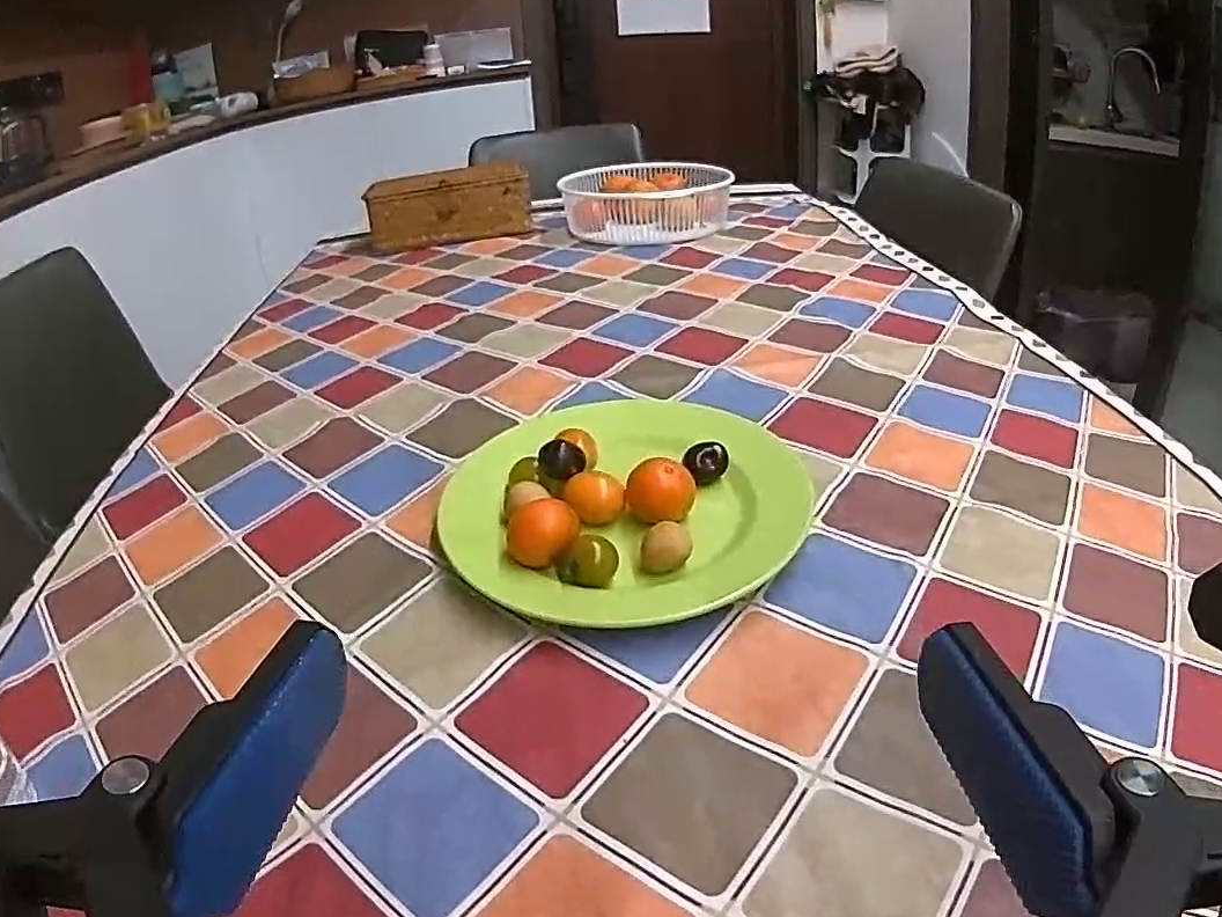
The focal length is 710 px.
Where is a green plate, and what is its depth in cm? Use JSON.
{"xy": [752, 520], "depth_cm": 40.3}
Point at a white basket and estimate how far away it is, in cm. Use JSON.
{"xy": [611, 217], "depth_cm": 95.7}
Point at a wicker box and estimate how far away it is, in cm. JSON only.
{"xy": [481, 202], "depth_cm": 102.8}
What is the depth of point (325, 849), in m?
0.24
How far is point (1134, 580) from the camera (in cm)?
34.0
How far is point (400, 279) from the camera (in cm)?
90.7
